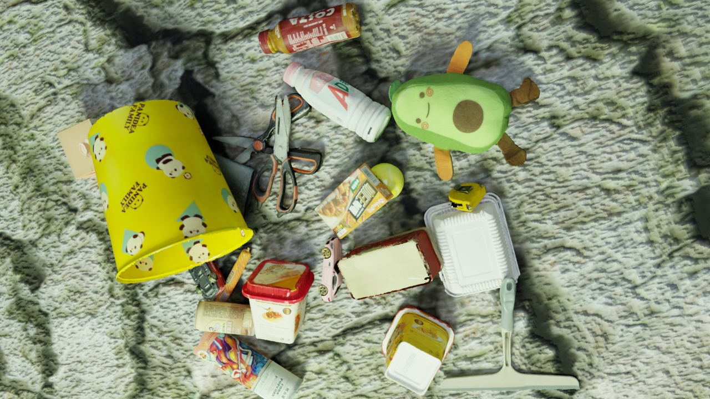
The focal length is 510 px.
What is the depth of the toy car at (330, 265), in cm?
94.3
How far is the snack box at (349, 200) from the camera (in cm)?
89.3
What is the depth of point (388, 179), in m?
0.859
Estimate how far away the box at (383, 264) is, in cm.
88.3
